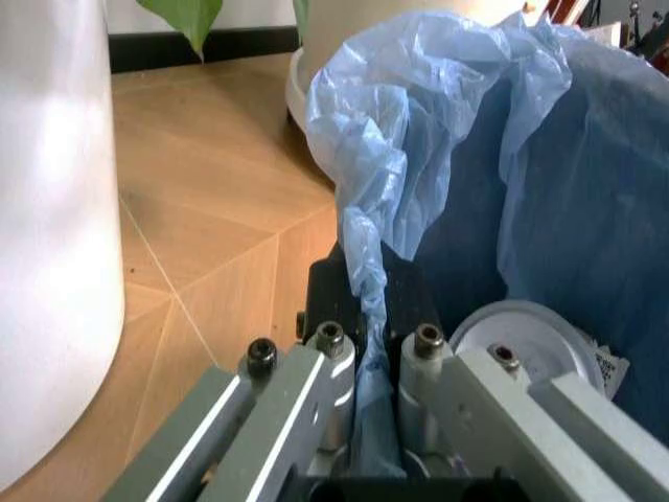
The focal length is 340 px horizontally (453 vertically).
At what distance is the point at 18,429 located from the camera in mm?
297

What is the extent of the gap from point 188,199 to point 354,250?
57.6 cm

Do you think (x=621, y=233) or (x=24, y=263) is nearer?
(x=621, y=233)

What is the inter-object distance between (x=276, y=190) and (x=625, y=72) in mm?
604

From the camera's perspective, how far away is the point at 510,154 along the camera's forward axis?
0.170m

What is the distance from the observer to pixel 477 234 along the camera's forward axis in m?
0.206

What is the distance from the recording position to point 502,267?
21.7 centimetres

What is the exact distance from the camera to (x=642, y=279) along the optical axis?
0.183 meters

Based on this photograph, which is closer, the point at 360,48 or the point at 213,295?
the point at 360,48

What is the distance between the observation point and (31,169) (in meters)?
0.214

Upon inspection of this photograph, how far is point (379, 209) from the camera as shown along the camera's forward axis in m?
0.114

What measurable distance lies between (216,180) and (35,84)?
0.467 m

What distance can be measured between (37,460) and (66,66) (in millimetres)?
297

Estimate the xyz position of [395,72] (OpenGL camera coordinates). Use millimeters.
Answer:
(22, 47, -119)

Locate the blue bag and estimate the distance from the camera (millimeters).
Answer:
(490,157), 173 millimeters

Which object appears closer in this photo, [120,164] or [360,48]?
[360,48]

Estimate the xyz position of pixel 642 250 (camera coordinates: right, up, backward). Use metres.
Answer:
(0.164, 0.001, -0.179)

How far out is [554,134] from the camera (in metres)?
0.172
